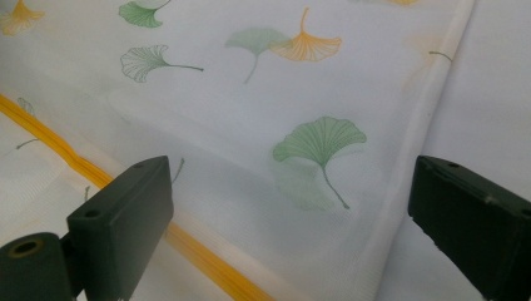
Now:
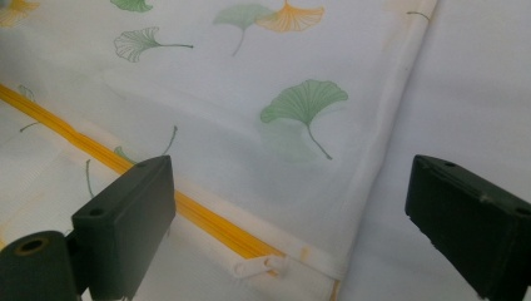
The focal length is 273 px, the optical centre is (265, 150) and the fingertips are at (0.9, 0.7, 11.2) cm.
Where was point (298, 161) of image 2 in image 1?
[313, 207]
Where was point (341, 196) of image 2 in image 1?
[358, 252]
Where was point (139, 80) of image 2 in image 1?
[145, 103]
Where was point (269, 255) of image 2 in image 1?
out of view
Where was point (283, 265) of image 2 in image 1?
out of view
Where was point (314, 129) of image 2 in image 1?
[330, 172]
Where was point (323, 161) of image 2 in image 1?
[340, 210]
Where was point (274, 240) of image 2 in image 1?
[286, 298]
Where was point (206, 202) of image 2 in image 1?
[211, 245]
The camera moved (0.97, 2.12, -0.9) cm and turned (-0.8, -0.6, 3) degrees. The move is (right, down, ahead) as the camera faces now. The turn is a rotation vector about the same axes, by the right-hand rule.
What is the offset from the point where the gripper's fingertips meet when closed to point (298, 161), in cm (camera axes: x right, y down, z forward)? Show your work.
In image 1: (313, 207)
Lens distortion: small
With the camera's turn undone = (313, 207) rotated by (0.8, 0.6, -3) degrees = (319, 200)
Disparity in y = 200 - 161 = 39 px
Pixels from centre = 200 - 150 = 50 px
Depth = (focal length * move down - pixels from centre * move ahead) / disparity = (273 * 2.12 - 50 * (-0.9)) / 39 = (578.76 - (-45)) / 39 = 623.76 / 39 = 16.0 cm
Right of the camera = (x - centre x) * depth / focal length = (298 - 265) * 16.0 / 273 = 1.9 cm
Down from the camera = (y - centre y) * depth / focal length = (161 - 150) * 16.0 / 273 = 0.6 cm
Offset = (right, down, depth) - fingertips = (1.9, 0.6, 16.0) - (0.9, 0.7, 11.2) = (1.0, -0.1, 4.8) cm
Between the fingers? no
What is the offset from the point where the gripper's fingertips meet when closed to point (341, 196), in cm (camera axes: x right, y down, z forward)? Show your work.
In image 1: (358, 252)
Lens distortion: small
With the camera's turn undone = (358, 252) rotated by (0.8, 0.6, -3) degrees = (366, 243)
Disparity in y = 243 - 196 = 47 px
Pixels from centre = 243 - 150 = 93 px
Depth = (focal length * move down - pixels from centre * move ahead) / disparity = (273 * 2.12 - 93 * (-0.9)) / 47 = (578.76 - (-83.7)) / 47 = 662.46 / 47 = 14.1 cm
Right of the camera = (x - centre x) * depth / focal length = (341 - 265) * 14.1 / 273 = 3.9 cm
Down from the camera = (y - centre y) * depth / focal length = (196 - 150) * 14.1 / 273 = 2.4 cm
Offset = (right, down, depth) - fingertips = (3.9, 2.4, 14.1) - (0.9, 0.7, 11.2) = (3.0, 1.7, 2.9) cm
Between the fingers? no
